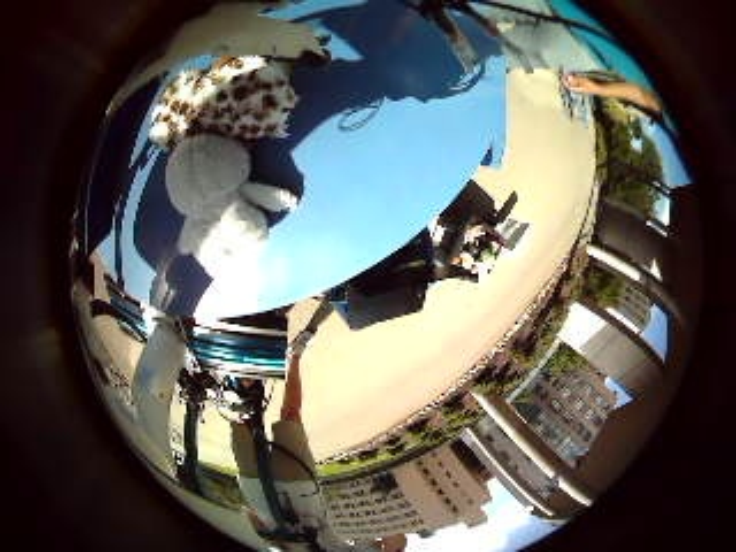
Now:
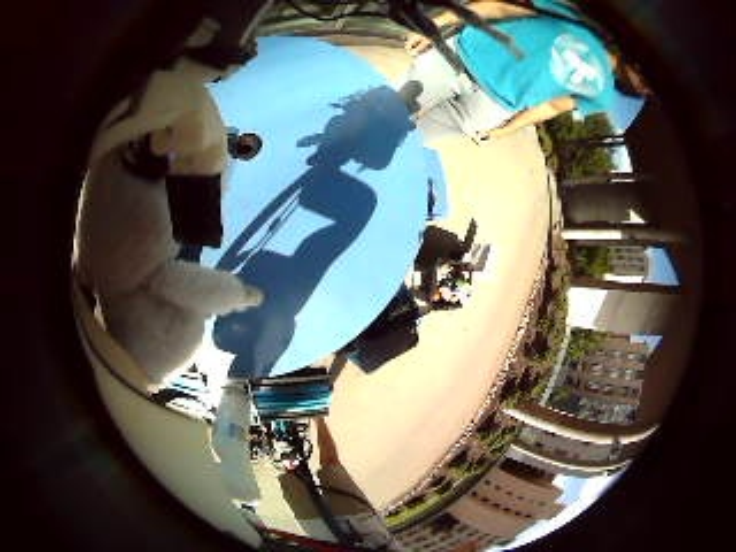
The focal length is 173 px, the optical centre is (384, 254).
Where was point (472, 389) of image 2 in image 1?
[454, 364]
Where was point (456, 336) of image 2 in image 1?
[457, 310]
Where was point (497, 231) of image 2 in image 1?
[532, 217]
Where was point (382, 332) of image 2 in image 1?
[383, 286]
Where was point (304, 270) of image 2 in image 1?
hidden
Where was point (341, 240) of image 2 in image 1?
[348, 97]
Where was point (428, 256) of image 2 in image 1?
[458, 213]
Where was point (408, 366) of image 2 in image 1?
[400, 327]
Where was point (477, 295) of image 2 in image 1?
[495, 274]
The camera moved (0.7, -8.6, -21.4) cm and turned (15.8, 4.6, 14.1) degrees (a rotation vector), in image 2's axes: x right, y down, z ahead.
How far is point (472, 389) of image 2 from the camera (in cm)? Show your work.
In image 1: (454, 364)
Lens distortion: too large to triangulate
Depth ≈ 243.6 cm
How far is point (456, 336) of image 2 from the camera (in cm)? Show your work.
In image 1: (457, 310)
Lens distortion: too large to triangulate
Depth ≈ 196.8 cm
